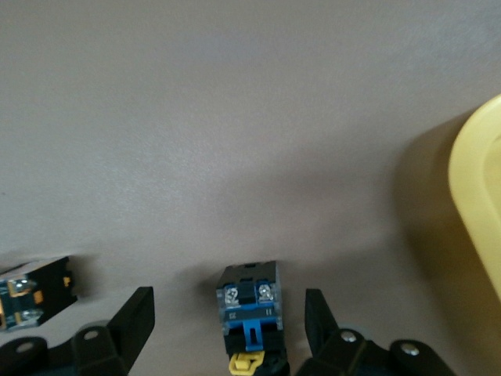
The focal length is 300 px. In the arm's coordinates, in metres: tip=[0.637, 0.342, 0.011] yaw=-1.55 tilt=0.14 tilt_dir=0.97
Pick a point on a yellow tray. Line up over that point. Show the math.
Yellow tray: pixel (475, 156)
Spot straight below the gripper: (232, 299)
Gap right in the picture ≈ 0.113 m
Gap up in the picture ≈ 0.075 m
Picture right, in the arm's axes = (cos(yaw), sin(yaw)) = (cos(-1.55), sin(-1.55)) = (0.021, -1.000)
Picture up, in the arm's axes = (-sin(yaw), cos(yaw)) = (1.000, 0.021)
Move = gap right × picture right + gap up × picture up = 0.113 × (0.021, -1.000) + 0.075 × (1.000, 0.021) = (0.077, -0.111) m
New position = tip + move = (0.637, 0.342) + (0.077, -0.111) = (0.714, 0.231) m
Distance to move = √(0.077² + (-0.111)²) = 0.135 m
Lined up before the move (within 0.02 m)? 0.135 ≥ 0.02, so no
